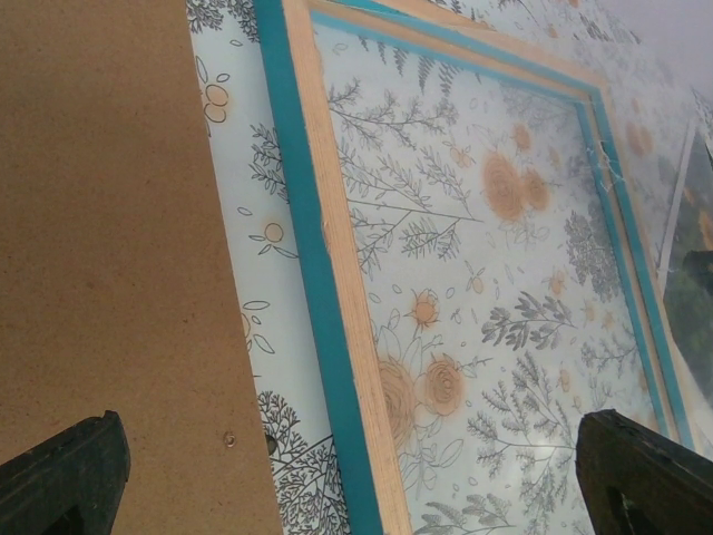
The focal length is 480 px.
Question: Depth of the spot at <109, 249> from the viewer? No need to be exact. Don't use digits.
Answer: Six inches.

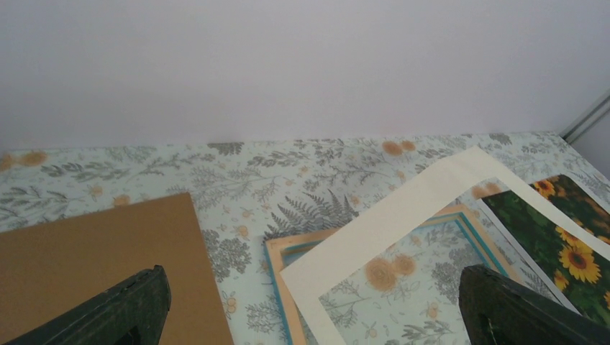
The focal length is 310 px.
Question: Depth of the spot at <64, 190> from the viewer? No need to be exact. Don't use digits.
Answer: Sixteen inches.

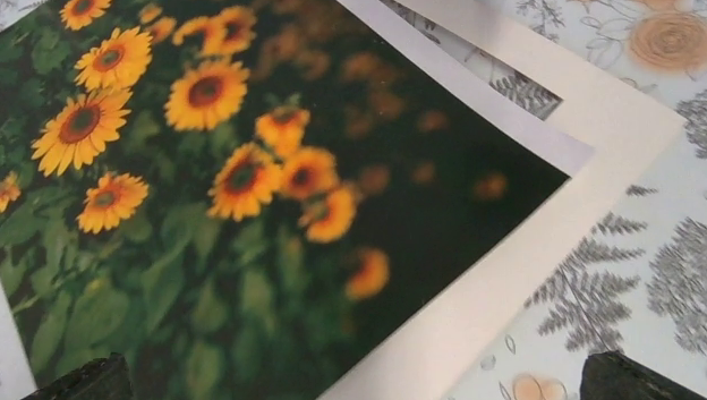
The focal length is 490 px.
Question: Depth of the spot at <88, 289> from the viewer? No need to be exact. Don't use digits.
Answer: Ten inches.

